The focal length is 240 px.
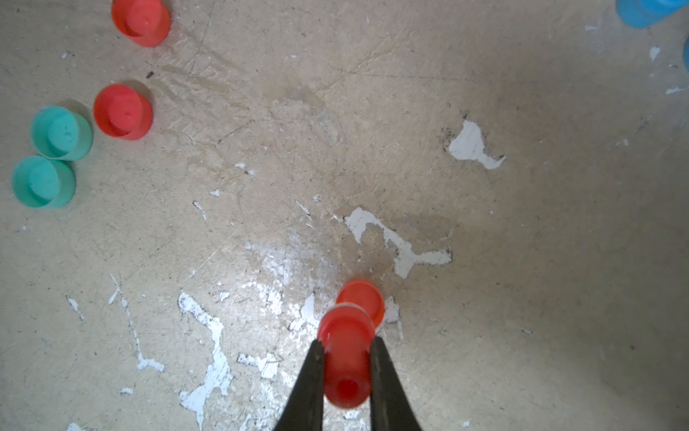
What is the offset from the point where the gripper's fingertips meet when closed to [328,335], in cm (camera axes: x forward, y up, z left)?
(0.1, 0.6, 0.6)

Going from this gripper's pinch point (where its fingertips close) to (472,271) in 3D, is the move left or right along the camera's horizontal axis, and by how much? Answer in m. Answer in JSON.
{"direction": "right", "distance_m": 0.072}

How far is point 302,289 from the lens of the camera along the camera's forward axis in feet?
0.448

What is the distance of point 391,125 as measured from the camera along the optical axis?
134 millimetres

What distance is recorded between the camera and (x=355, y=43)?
0.134 meters

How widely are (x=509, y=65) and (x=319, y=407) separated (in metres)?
0.175

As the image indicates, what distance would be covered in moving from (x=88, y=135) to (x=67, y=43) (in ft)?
0.165

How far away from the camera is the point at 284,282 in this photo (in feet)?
0.448

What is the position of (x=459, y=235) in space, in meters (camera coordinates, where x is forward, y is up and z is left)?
(0.135, -0.011, -0.065)

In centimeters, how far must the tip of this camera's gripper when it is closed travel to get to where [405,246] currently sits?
6.3

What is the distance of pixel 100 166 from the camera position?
0.136m

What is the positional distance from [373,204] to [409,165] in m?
0.029

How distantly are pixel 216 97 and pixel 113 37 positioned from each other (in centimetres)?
6.6

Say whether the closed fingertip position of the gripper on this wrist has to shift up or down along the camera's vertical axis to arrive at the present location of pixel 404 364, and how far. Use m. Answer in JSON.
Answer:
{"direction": "down", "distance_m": 0.028}

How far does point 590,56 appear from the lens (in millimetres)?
133

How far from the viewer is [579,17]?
0.133 m

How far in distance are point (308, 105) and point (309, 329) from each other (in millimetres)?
117

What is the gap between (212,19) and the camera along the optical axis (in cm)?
13.4

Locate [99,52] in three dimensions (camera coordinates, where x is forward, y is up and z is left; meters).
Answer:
(0.135, 0.084, 0.136)

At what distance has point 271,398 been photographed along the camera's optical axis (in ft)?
0.452

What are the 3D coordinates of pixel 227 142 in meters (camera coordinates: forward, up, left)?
(0.135, 0.038, 0.065)

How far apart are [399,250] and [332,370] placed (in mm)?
70
